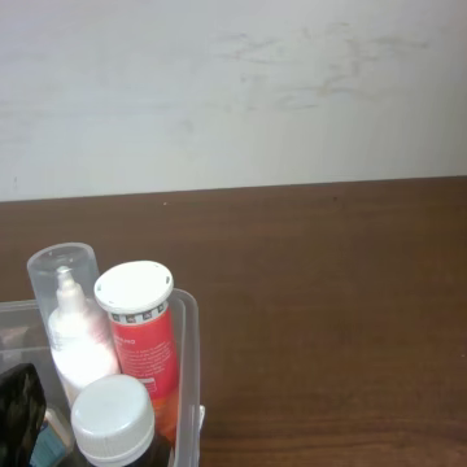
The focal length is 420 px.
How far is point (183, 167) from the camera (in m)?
0.622
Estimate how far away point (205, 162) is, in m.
0.619
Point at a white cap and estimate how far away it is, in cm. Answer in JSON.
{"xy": [112, 413], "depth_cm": 15.8}
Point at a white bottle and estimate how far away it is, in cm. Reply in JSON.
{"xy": [86, 362], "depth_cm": 19.9}
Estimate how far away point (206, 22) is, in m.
0.534
